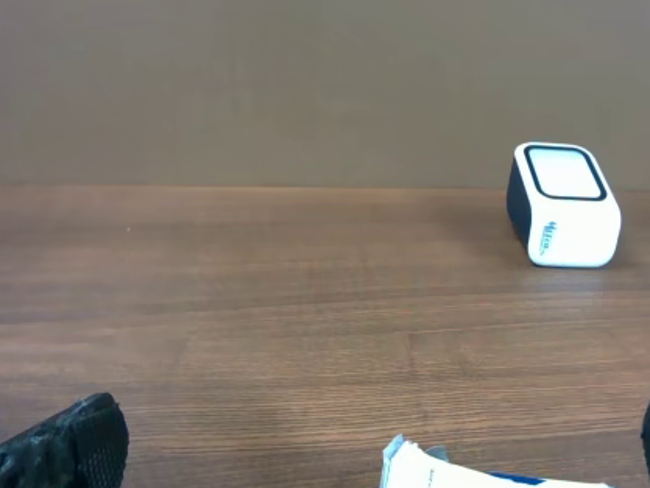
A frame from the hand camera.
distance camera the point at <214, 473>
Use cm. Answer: 28.7 cm or so.
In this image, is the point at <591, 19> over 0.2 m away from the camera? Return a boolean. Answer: True
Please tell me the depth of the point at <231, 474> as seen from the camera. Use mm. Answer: It's about 285 mm away.
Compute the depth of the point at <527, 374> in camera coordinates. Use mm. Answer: About 347 mm from the camera.
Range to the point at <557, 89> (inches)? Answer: Its depth is about 22.5 in.
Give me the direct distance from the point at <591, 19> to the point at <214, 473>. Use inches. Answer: It's about 22.7 in.
